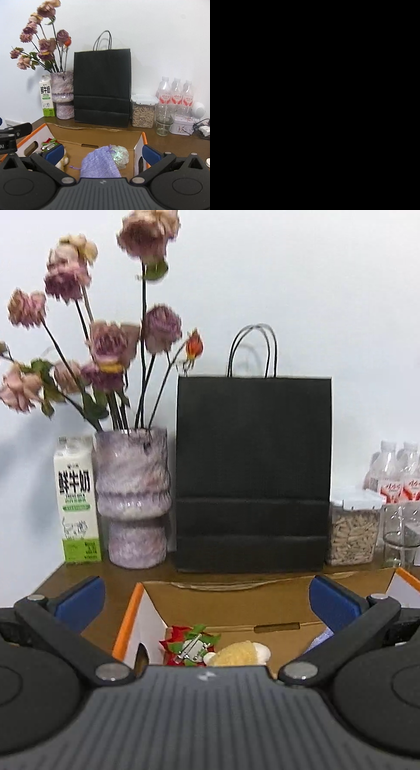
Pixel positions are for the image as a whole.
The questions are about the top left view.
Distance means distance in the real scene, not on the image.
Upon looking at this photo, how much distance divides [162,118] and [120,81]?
0.230 m

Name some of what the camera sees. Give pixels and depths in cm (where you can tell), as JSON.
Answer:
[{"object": "black paper bag", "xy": [102, 87], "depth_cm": 50.3}, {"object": "plush", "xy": [62, 161]}, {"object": "milk carton", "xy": [46, 98], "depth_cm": 61.1}, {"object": "shiny clear packet", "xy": [119, 155]}, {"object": "purple mesh pouch", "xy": [100, 163]}, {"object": "seed jar", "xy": [143, 111], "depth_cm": 48.5}]

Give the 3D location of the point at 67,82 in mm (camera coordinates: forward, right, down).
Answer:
(546, -175, -111)

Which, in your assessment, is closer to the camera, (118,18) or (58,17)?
(118,18)

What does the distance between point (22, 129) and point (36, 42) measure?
760 mm

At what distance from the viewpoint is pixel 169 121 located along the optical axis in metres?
0.443

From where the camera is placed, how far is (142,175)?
0.057 metres

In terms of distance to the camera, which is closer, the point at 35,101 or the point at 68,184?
the point at 68,184

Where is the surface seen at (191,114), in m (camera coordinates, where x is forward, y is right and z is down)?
(0.481, 0.428, 0.037)

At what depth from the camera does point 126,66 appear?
1.457 ft

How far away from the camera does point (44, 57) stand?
43.3cm

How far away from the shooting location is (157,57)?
503mm

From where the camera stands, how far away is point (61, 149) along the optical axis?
114mm

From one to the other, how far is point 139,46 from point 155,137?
16.47 inches

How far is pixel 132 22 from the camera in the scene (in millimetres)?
479

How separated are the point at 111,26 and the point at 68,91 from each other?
0.391 meters

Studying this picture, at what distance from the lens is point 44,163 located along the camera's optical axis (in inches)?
2.58

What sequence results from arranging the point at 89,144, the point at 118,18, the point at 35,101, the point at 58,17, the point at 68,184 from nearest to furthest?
the point at 68,184, the point at 89,144, the point at 118,18, the point at 58,17, the point at 35,101
